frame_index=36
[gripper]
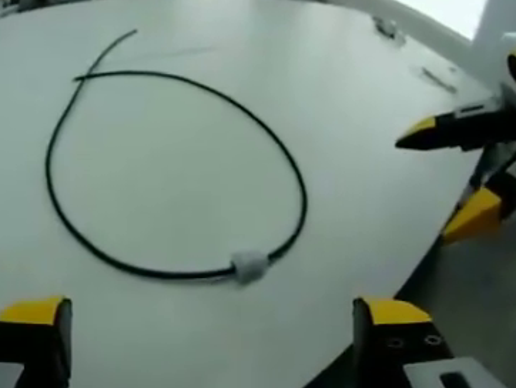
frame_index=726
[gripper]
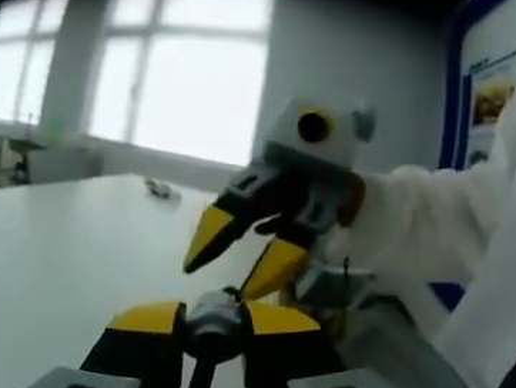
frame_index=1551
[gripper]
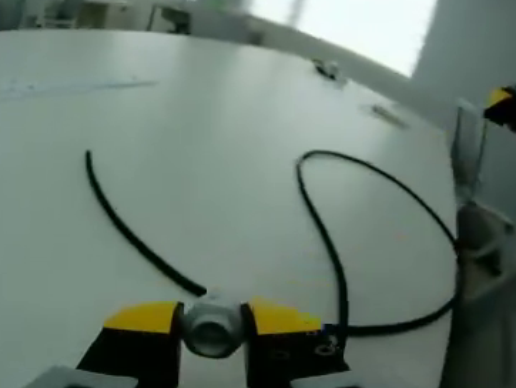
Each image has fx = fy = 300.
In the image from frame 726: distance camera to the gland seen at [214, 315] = 9.8 centimeters
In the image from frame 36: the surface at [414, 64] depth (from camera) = 102.1 centimeters
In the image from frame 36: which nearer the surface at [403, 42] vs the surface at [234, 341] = The surface at [234, 341]
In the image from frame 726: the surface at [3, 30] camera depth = 244.5 centimeters
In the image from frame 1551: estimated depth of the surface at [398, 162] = 60.9 centimeters
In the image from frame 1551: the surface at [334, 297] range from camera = 22.8 centimeters
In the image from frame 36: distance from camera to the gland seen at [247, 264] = 26.8 centimeters
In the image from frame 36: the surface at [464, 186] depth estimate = 47.2 centimeters
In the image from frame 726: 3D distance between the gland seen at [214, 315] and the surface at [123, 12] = 315.2 centimeters
